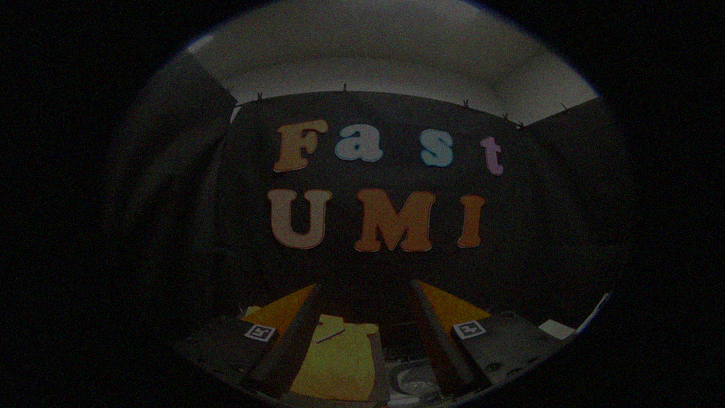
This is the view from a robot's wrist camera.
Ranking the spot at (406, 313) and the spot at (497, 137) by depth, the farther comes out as the spot at (497, 137).
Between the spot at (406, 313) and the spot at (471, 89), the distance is 195.8 centimetres.
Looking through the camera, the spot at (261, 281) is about 78.9 centimetres away.
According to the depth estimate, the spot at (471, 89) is 102.6 centimetres from the camera.
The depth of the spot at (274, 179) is 80.4 centimetres.
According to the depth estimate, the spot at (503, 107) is 105.3 centimetres from the camera.
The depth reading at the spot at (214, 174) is 70.5 centimetres.
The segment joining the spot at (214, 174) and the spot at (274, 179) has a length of 38.8 centimetres.
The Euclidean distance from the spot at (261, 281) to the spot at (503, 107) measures 238.8 centimetres.
